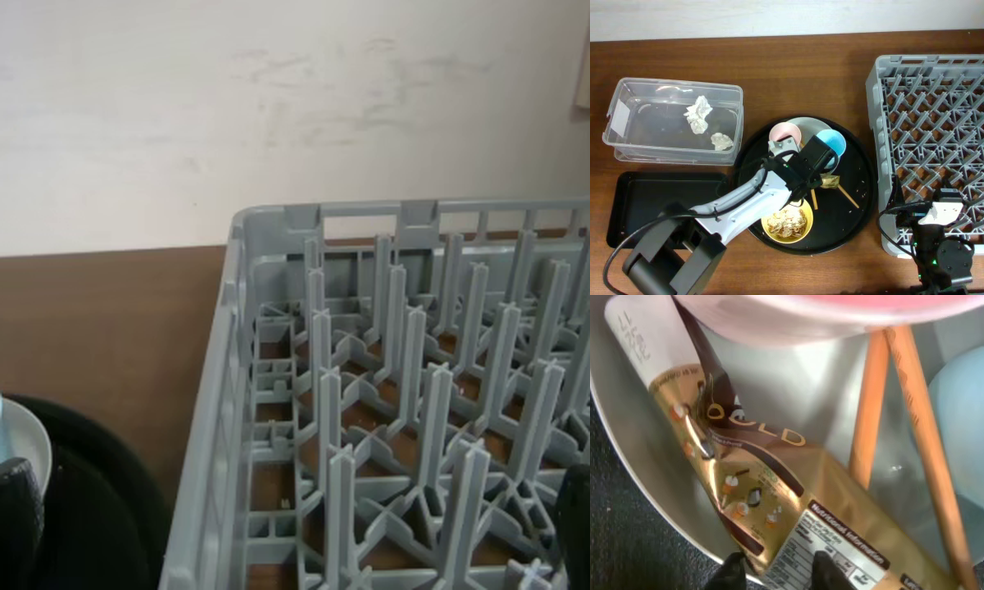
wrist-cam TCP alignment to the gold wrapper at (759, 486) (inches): 0 left, 1 up
